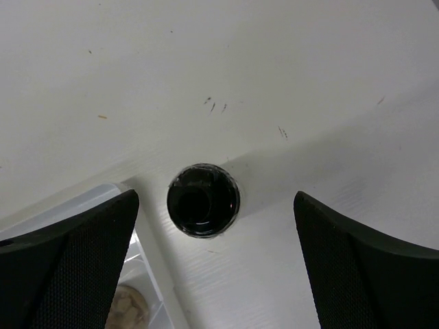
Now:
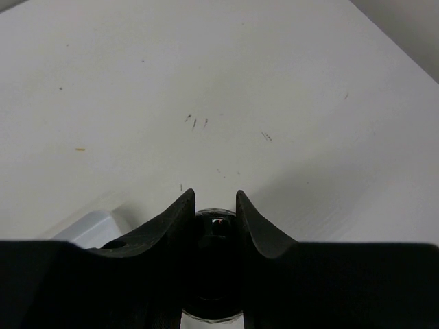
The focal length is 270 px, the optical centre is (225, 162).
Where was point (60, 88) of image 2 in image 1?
[90, 52]
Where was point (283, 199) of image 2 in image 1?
[286, 199]
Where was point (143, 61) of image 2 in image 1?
[171, 31]
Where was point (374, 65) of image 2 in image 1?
[425, 67]
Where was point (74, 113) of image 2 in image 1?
[100, 79]
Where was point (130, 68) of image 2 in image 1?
[158, 38]
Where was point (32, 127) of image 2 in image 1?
[62, 89]
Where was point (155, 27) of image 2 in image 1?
out of view
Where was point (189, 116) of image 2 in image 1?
[209, 98]
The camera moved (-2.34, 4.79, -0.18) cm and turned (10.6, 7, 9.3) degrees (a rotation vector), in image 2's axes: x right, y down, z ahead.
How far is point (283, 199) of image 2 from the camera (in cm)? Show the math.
Match in image 1: (286, 199)
Lens distortion: small
Corrected for the turn = (286, 199) rotated by (-10.6, -7, -9.3) degrees = (263, 242)
Shift in y = 242 - 199 = 43 px
Pixels from centre = 242 - 162 = 80 px
Depth = (focal length × move down - pixels from centre × move ahead) / shift = (270 × 4.79 - 80 × (-0.18)) / 43 = (1293.3 - (-14.4)) / 43 = 1307.7 / 43 = 30.4 cm
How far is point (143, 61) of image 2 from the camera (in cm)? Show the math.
Match in image 1: (171, 31)
Lens distortion: small
Corrected for the turn = (171, 31) rotated by (-10.6, -7, -9.3) degrees = (124, 97)
Shift in y = 97 - 61 = 36 px
Pixels from centre = 97 - 162 = -65 px
Depth = (focal length × move down - pixels from centre × move ahead) / shift = (270 × 4.79 - (-65) × (-0.18)) / 36 = (1293.3 - 11.7) / 36 = 1281.6 / 36 = 35.6 cm
